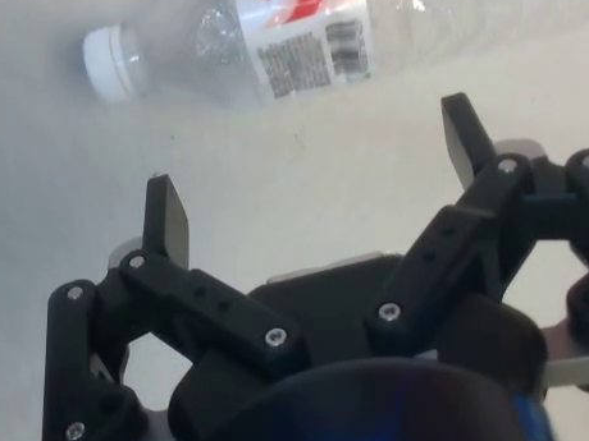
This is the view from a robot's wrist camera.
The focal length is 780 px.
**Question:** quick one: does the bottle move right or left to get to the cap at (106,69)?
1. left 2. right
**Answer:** 1.

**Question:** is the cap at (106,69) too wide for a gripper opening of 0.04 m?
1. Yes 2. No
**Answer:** 2.

